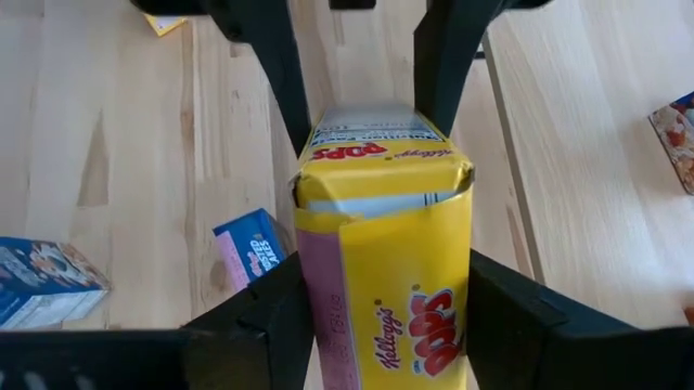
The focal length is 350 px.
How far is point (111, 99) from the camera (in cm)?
41.2
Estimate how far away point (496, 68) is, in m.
0.29
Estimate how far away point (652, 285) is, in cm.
25.4
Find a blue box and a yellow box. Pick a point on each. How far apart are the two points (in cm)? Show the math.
Blue box: pixel (54, 286), depth ≈ 29.5 cm
Yellow box: pixel (384, 182), depth ≈ 6.9 cm
Gap across the image ≈ 27.1 cm
Depth gap = 29.5 - 6.9 = 22.6 cm
Distance = sqrt(gap across the image^2 + depth gap^2) = sqrt(27.1^2 + 22.6^2) = 35.3 cm
